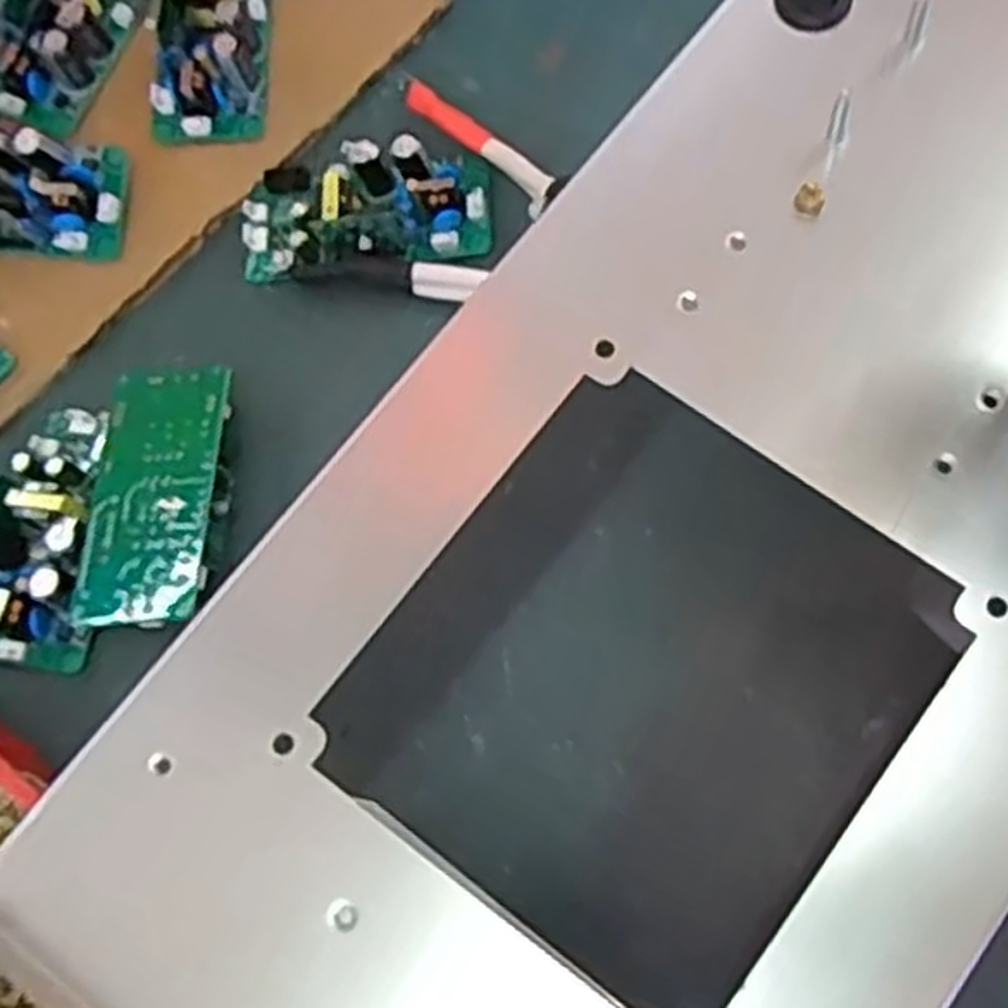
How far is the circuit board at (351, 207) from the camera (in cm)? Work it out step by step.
Endpoints: (241, 217), (491, 190)
Real size ≈ 11.8 cm
Apparent size = √((491 - 241)² + (217 - 190)²) = 251 px
Focal length ≈ 1080 px
Distance from the camera = focal length · real size / apparent size = 1080 · 11.8 / 251 = 50.8 cm
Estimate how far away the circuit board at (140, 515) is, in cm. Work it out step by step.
Endpoints: (175, 369), (132, 627)
Real size ≈ 11.4 cm
Apparent size = √((175 - 132)² + (627 - 369)²) = 262 px
Distance from the camera = focal length · real size / apparent size = 1080 · 11.4 / 262 = 47.0 cm
